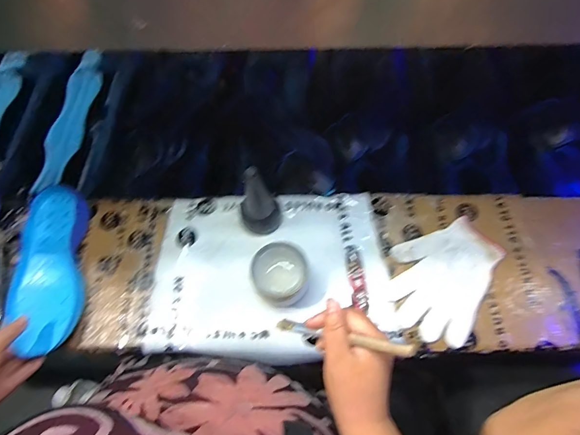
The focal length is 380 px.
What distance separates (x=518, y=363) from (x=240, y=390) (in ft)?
1.609

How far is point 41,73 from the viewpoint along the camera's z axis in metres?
0.849

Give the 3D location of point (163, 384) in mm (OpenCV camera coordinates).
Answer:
(-128, 169, 388)

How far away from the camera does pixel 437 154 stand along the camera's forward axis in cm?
70.8

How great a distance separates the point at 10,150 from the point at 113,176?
0.265m

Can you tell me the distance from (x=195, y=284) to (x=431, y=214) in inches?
15.45

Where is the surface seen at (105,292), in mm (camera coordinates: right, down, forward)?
(-281, 115, 584)

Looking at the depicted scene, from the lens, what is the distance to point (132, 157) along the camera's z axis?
2.263ft

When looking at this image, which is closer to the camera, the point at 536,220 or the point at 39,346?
the point at 39,346

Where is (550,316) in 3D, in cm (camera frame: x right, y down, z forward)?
(37.6, 14.4, 54.2)

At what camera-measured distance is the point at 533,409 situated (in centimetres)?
39.6

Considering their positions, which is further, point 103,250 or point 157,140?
point 157,140

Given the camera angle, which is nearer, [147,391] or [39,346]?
[147,391]

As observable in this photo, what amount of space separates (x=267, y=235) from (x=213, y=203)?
0.109 m

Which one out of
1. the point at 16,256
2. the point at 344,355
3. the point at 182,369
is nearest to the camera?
the point at 344,355

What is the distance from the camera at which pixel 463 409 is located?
0.639 metres

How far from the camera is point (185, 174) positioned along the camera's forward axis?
697 mm

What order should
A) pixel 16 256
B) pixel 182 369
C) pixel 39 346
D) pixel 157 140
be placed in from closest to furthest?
1. pixel 182 369
2. pixel 39 346
3. pixel 16 256
4. pixel 157 140

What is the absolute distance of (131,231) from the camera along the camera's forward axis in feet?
2.054

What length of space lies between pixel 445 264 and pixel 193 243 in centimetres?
39.3

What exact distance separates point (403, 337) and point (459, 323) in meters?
0.083

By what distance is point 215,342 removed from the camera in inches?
21.32

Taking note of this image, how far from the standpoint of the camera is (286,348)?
0.535 meters
